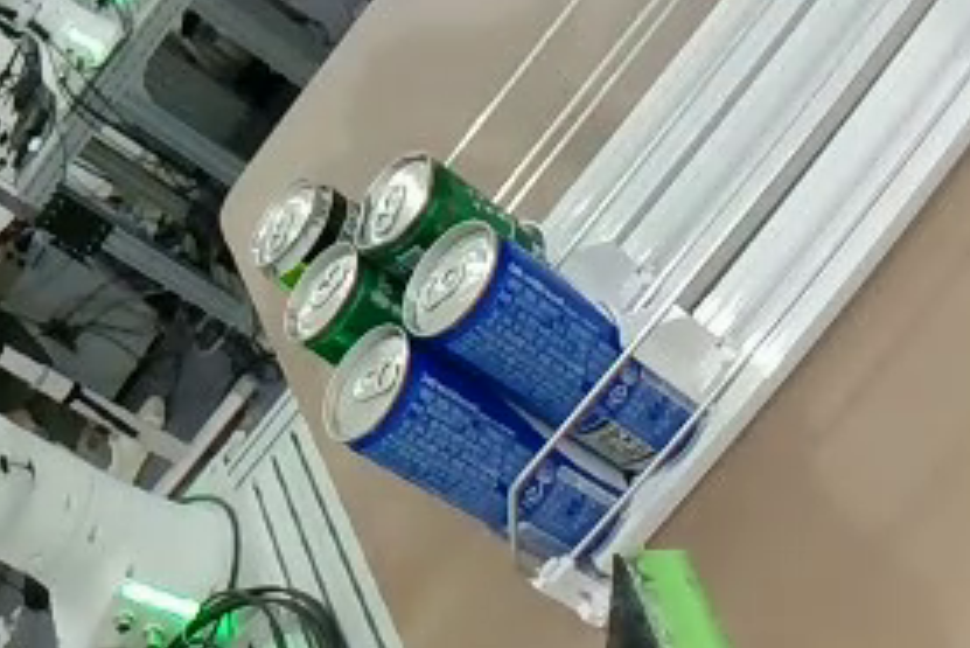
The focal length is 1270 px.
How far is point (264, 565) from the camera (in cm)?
105.1
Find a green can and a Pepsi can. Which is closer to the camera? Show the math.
Green can: pixel (344, 295), depth ≈ 55.3 cm
Pepsi can: pixel (492, 309), depth ≈ 47.0 cm
Compare the depths: 47.0 < 55.3
Answer: Pepsi can
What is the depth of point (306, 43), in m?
2.979
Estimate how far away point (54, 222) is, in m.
2.774
